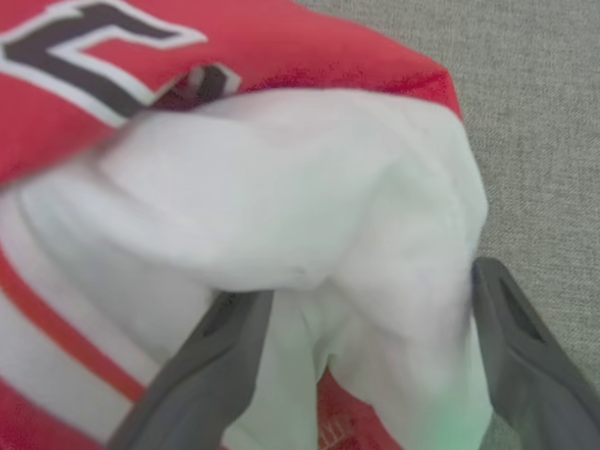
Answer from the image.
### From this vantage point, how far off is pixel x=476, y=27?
0.178 m

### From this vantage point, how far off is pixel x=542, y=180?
0.157 m

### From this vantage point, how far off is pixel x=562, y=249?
0.150 m

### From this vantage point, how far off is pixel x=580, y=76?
0.169 m

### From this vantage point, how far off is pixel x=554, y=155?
0.160 m

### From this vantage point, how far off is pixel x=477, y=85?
0.169 m

